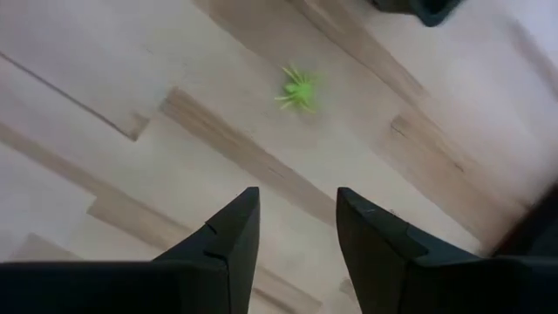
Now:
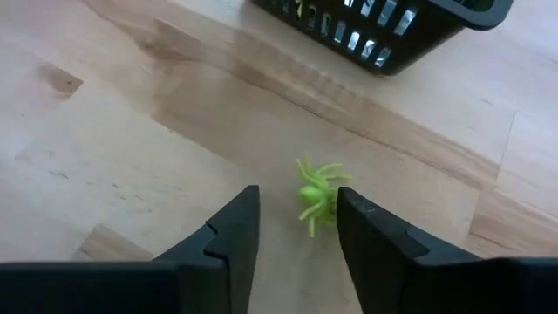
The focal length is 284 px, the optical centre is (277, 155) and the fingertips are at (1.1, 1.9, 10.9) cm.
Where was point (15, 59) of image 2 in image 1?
out of view
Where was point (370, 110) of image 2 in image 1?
[360, 34]
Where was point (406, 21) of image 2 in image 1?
out of view
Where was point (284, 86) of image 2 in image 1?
[306, 5]
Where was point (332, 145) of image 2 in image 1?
[327, 57]
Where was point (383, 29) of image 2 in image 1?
out of view
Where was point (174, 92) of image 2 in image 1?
out of view
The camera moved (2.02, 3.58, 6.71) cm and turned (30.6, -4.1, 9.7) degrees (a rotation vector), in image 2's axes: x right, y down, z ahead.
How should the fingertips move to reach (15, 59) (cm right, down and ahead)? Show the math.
Same point in image 1: out of view, so can't triangulate
Estimated depth ≈ 12.3 cm
Right of the camera ≈ -11.5 cm
Down from the camera ≈ -4.2 cm
Offset = (right, down, depth) - fingertips = (-11.5, -4.2, 12.3) - (1.1, 1.9, 10.9) = (-12.6, -6.1, 1.4) cm
If I closed now, would that point be between the fingertips? no
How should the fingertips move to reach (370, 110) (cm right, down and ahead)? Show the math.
Same point in image 1: (360, 34)
Lens distortion: small
With the camera's turn undone = (360, 34) rotated by (-30.6, 4.1, -9.7) degrees = (367, 178)
Parallax in y = 178 - 110 = 68 px
Pixels from centre = 178 - 155 = 23 px
Depth = (focal length × move down - pixels from centre × move ahead) / parallax = (284 × 3.58 - 23 × 6.71) / 68 = (1016.72 - 154.33) / 68 = 862.39 / 68 = 12.7 cm
Right of the camera = (x - centre x) × depth / focal length = (370 - 277) × 12.7 / 284 = 4.2 cm
Down from the camera = (y - centre y) × depth / focal length = (110 - 155) × 12.7 / 284 = -2.0 cm
Offset = (right, down, depth) - fingertips = (4.2, -2.0, 12.7) - (1.1, 1.9, 10.9) = (3.1, -3.9, 1.8) cm
If I closed now, would that point be between the fingertips? no
